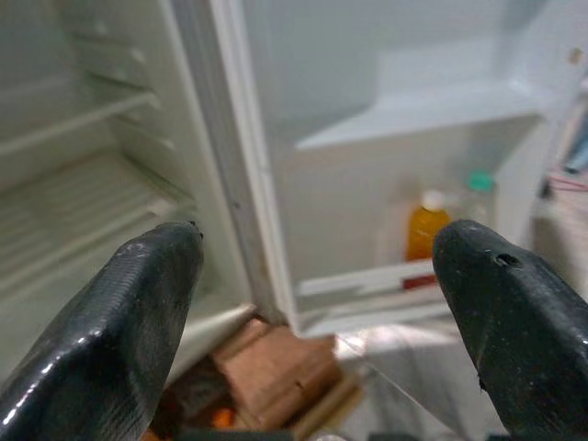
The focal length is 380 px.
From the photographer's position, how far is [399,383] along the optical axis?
0.847 metres

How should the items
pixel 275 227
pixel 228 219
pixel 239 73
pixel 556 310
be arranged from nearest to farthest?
pixel 556 310, pixel 239 73, pixel 275 227, pixel 228 219

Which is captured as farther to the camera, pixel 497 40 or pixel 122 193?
pixel 122 193

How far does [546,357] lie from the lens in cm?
6.1

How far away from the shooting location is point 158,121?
0.560 meters

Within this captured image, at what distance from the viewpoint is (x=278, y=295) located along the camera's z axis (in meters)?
0.643

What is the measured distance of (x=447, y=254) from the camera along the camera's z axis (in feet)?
0.316

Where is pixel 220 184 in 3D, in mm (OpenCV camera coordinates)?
(-111, -53, 548)

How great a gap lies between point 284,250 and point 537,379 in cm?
44.3

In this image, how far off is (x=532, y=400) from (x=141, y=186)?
64.9 centimetres

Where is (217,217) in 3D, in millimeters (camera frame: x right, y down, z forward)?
(-128, -5, 610)

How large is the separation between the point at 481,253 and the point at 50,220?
64.8cm

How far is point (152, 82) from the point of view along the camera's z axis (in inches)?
20.17

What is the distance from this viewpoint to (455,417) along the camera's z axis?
782 mm

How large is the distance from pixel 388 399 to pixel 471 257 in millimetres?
853

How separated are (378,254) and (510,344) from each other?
569 mm

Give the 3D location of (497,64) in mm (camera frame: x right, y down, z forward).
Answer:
(255, -196, 466)

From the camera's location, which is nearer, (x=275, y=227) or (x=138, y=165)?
(x=275, y=227)

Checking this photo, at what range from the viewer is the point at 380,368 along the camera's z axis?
0.876 m

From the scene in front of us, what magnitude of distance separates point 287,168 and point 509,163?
0.316 m

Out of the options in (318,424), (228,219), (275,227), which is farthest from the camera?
(318,424)

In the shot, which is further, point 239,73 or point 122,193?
point 122,193

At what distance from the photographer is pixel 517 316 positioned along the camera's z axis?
67 mm
